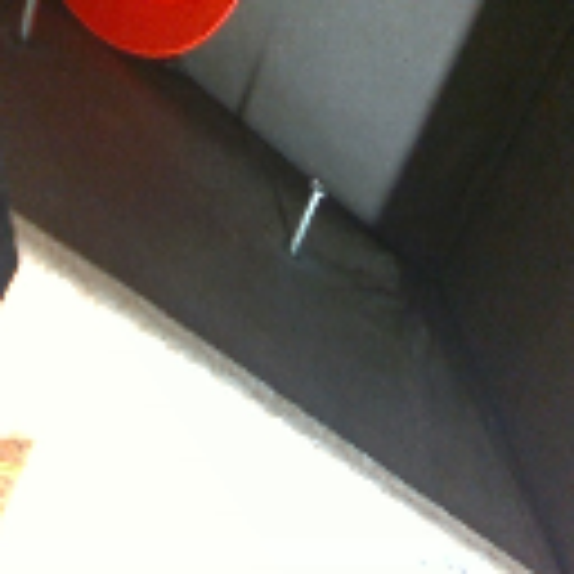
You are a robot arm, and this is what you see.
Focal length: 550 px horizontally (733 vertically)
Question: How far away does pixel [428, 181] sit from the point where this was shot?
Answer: 34.2 centimeters

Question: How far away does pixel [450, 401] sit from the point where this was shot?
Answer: 24.5 centimeters

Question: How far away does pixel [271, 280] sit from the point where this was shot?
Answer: 21.5 centimeters

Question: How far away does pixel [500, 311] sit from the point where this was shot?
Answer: 28.8 centimeters

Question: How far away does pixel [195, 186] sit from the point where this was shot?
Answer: 22.8 centimeters

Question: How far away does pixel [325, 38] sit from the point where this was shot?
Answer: 32.0 centimeters

